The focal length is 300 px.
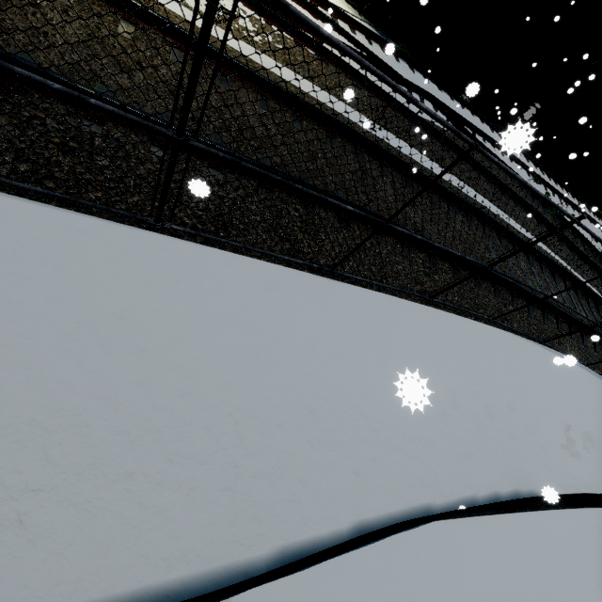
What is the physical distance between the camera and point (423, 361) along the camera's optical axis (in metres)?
4.25

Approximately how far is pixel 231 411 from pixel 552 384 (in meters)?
6.75

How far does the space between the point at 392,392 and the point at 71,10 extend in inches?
233

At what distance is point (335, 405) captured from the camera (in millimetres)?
3143

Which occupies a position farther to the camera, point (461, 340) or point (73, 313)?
point (461, 340)

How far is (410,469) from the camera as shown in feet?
11.3

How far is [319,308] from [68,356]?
95.9 inches

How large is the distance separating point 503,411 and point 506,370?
0.95 m

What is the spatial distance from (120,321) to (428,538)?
3445 millimetres

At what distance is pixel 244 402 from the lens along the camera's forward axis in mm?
2666

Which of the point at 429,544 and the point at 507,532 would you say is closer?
the point at 429,544

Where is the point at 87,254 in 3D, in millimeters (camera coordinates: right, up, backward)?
(-1808, 393, -2543)

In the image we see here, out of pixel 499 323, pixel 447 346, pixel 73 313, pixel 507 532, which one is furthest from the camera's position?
pixel 499 323

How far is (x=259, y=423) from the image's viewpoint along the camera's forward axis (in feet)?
8.72

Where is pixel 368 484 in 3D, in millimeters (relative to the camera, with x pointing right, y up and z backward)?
(693, -1894, -3100)

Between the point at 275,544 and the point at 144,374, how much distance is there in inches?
70.6

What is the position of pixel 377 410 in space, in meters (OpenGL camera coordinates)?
(0.87, -1.25, -3.42)

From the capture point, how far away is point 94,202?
9.02ft

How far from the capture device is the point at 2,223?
2336 millimetres

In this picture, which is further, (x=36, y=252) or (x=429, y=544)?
(x=429, y=544)

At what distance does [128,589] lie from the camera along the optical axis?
6.59 ft

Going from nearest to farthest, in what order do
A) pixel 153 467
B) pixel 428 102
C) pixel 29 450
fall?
pixel 29 450 < pixel 153 467 < pixel 428 102

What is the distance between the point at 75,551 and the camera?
6.23 feet
